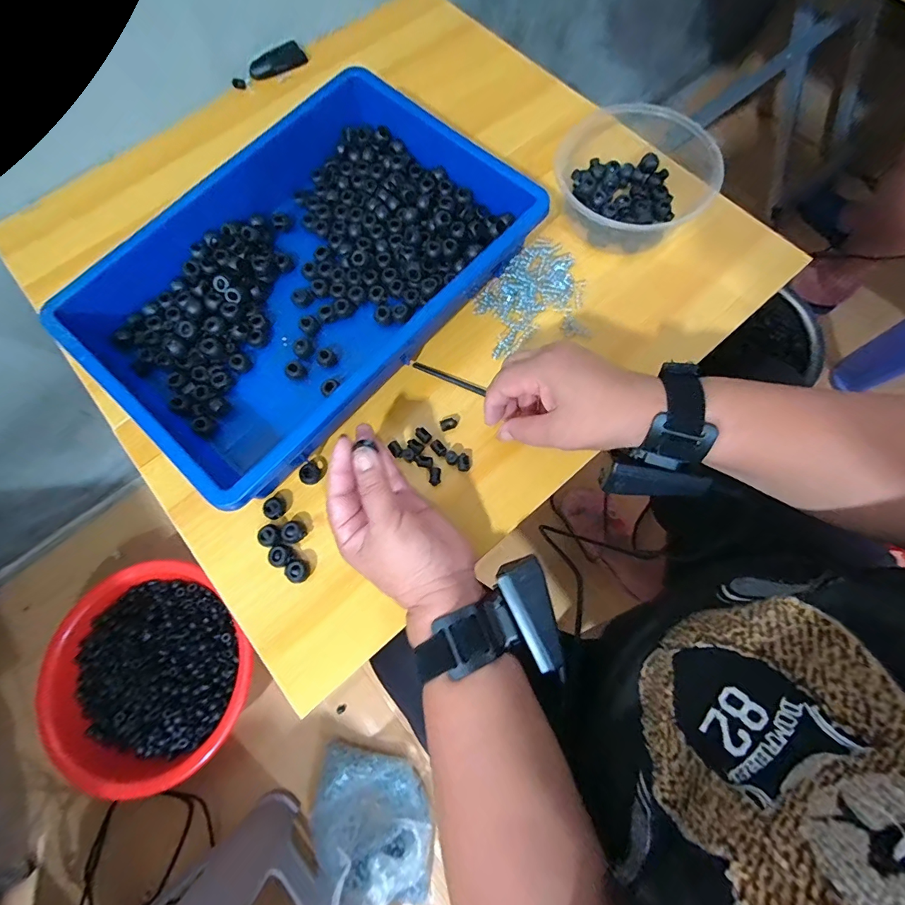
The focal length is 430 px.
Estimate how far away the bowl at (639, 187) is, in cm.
41.2
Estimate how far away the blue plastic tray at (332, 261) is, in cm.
38.0
